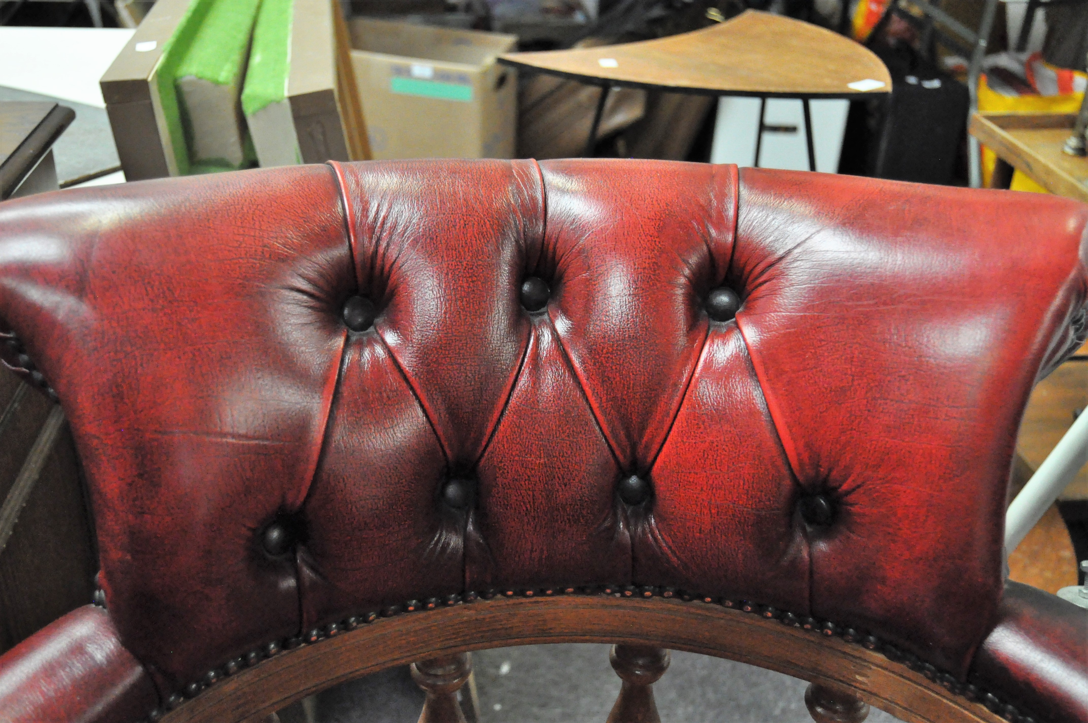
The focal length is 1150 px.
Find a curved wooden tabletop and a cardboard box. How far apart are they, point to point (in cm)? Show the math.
Curved wooden tabletop: pixel (728, 62), depth ≈ 206.2 cm
Cardboard box: pixel (435, 92), depth ≈ 235.0 cm
Gap across the image ≈ 55.0 cm
Depth gap = 235.0 - 206.2 = 28.8 cm
Distance = sqrt(gap across the image^2 + depth gap^2) = sqrt(55.0^2 + 28.8^2) = 62.1 cm
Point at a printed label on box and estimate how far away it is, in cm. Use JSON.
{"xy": [431, 83], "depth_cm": 234.4}
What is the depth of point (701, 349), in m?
1.098
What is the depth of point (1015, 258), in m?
1.059
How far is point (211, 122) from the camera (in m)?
1.488
